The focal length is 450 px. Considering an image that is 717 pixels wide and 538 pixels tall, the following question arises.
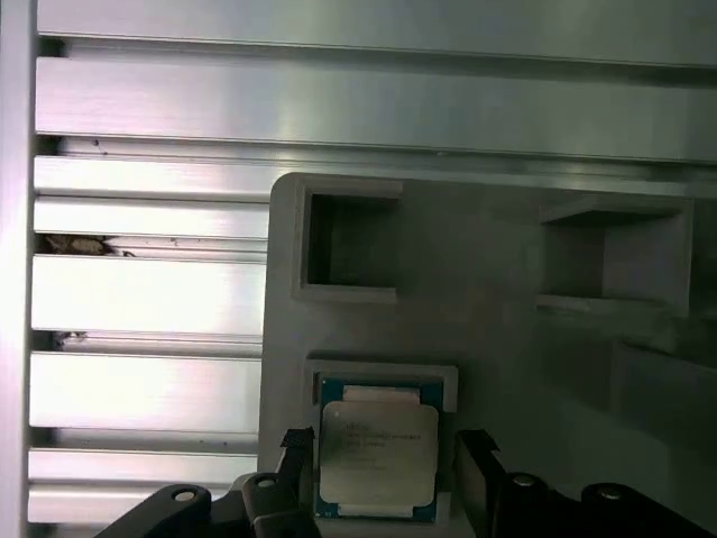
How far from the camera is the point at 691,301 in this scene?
0.18 meters

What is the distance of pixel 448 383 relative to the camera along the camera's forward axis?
16.4cm

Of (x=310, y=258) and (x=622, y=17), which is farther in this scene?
(x=622, y=17)

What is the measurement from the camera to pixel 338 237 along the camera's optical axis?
175 millimetres

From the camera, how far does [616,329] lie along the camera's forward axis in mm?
178

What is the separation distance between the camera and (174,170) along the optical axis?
180mm

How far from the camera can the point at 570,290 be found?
17.7 cm

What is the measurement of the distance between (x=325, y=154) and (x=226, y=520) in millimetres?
135

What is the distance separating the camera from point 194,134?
18.0 cm

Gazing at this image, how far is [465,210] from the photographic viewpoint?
0.18 meters

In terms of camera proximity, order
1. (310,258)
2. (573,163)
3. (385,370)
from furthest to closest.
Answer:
(573,163) → (385,370) → (310,258)

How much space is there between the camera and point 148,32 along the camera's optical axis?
7.05 inches

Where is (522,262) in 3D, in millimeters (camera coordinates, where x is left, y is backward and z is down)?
(-65, -176, -3)

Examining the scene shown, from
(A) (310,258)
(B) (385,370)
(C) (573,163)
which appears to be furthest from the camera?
(C) (573,163)

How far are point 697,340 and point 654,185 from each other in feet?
0.22

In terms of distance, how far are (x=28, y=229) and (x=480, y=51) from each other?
199 millimetres

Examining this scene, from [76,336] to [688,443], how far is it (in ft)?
0.75

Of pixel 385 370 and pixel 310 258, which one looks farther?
pixel 385 370

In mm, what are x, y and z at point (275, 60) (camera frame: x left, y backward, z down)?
(34, -182, -85)

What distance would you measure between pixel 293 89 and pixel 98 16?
8.4cm

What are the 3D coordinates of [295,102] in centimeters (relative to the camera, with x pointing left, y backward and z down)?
(2.6, -18.1, -6.7)

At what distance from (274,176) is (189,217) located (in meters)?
0.04
